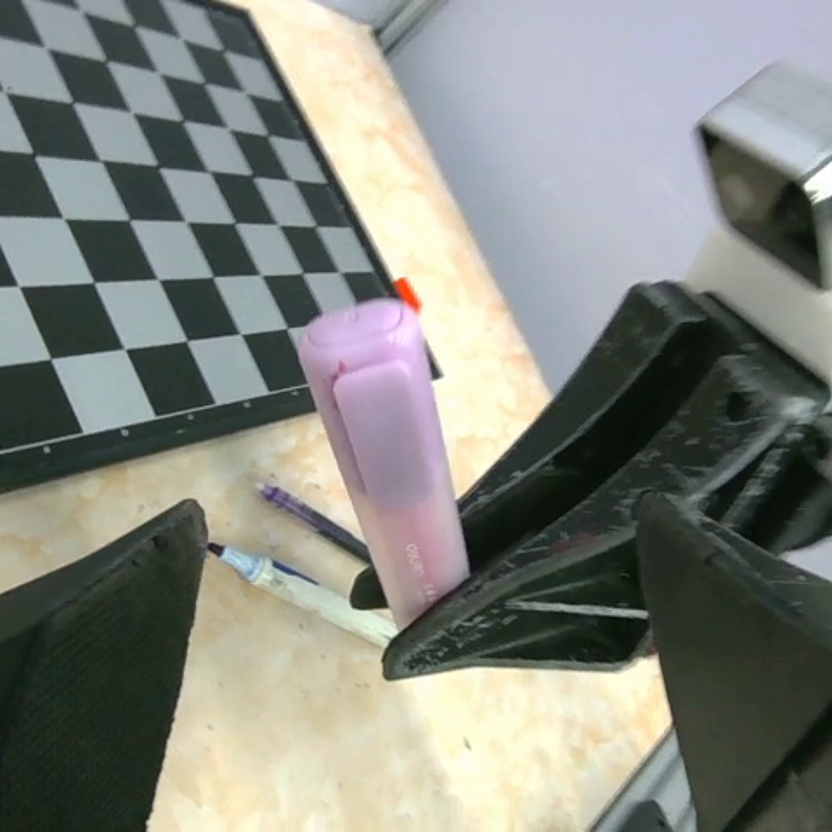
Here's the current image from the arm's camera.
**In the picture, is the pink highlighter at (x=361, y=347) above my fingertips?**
yes

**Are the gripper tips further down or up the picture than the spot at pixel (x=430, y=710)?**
up

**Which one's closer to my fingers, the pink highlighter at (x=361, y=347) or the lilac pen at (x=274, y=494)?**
the pink highlighter

